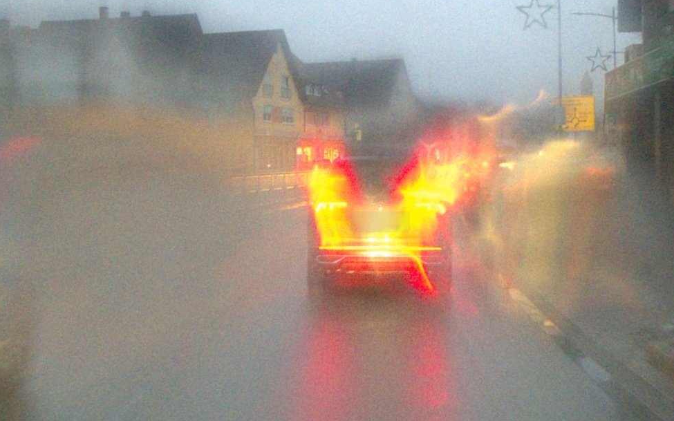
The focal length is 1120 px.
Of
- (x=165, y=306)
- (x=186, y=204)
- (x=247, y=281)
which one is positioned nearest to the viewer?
(x=165, y=306)

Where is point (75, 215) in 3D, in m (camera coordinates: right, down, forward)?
(-4.85, 0.08, 20.94)

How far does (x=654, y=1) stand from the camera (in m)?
7.71

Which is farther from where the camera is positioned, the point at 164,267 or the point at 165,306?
the point at 164,267

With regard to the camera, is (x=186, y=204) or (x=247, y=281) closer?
(x=247, y=281)

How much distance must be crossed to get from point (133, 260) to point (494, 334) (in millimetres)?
8853

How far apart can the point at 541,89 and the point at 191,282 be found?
36873 millimetres

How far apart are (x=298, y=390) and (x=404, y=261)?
526 cm

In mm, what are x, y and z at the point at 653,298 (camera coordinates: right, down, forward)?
(3472, 927, 12138)

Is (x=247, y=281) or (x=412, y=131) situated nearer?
(x=412, y=131)

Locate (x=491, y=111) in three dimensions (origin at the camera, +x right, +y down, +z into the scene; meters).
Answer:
(6.96, -4.23, 49.75)

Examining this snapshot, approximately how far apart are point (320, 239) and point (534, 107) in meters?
38.0

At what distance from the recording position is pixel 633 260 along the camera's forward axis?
16.7 m

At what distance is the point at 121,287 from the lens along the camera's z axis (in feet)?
45.8

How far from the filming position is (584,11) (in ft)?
159

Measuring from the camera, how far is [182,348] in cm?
941

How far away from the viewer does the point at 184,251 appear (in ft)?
63.2

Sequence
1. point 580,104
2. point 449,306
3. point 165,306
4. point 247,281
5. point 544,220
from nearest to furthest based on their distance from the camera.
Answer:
1. point 165,306
2. point 449,306
3. point 247,281
4. point 544,220
5. point 580,104

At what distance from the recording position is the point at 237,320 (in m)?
11.0

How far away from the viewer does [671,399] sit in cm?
740

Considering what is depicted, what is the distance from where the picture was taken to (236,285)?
14.3 meters

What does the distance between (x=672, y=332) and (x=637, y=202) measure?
17606 millimetres

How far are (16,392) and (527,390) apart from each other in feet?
11.3
